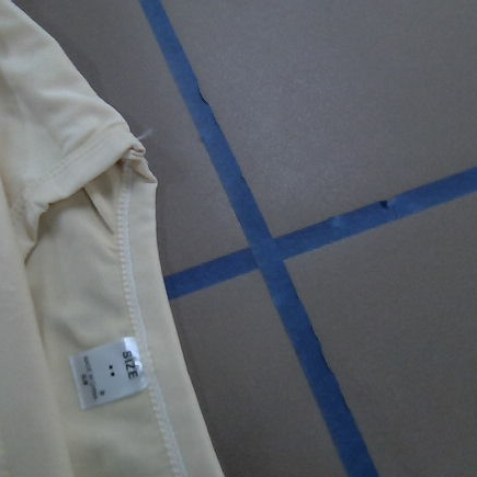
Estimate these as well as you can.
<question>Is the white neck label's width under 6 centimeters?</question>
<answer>Yes.</answer>
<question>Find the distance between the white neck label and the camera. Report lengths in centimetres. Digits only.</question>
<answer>18.2</answer>
